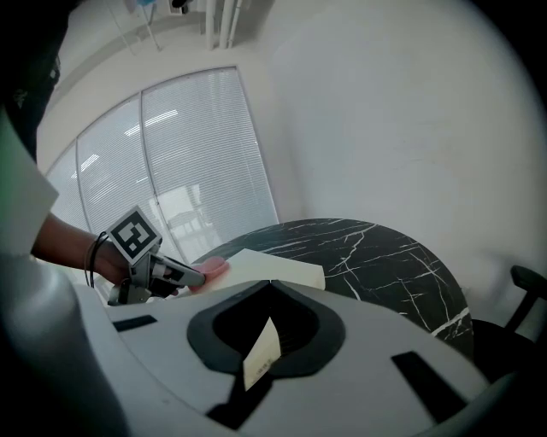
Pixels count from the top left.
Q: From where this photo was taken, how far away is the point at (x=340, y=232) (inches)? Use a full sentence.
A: Looking through the camera, the point at (x=340, y=232) is about 16.6 in away.
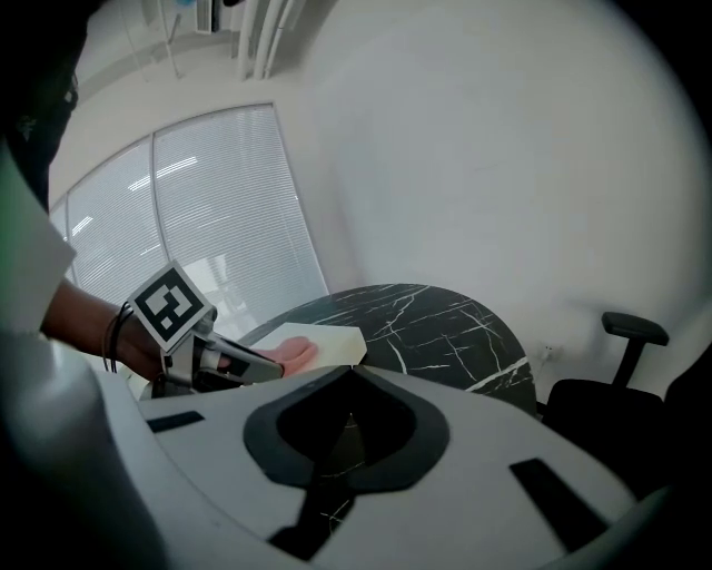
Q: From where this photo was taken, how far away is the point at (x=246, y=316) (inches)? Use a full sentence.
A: Looking through the camera, the point at (x=246, y=316) is about 44.8 in away.
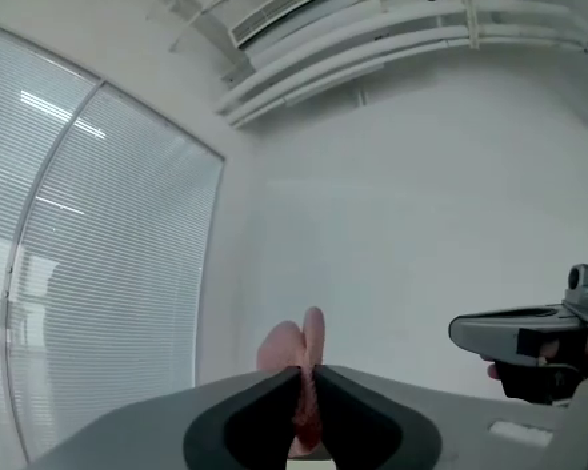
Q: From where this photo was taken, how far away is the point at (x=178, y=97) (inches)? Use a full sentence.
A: Looking through the camera, the point at (x=178, y=97) is about 52.9 in away.
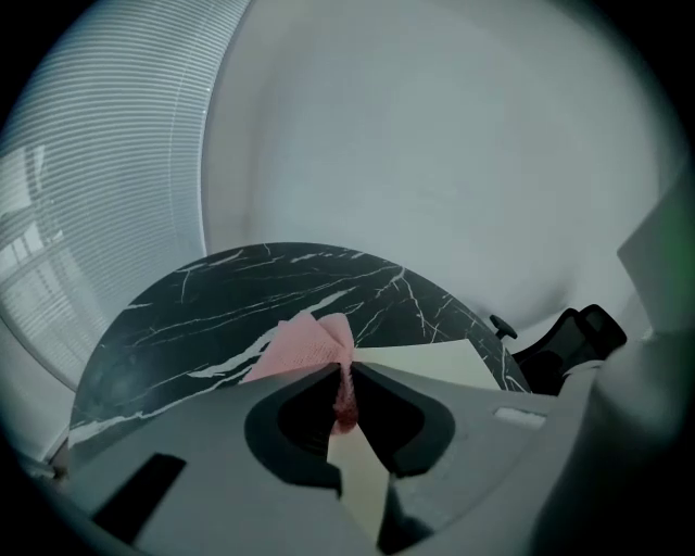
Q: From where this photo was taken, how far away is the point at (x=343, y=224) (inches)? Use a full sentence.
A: Looking through the camera, the point at (x=343, y=224) is about 30.7 in away.
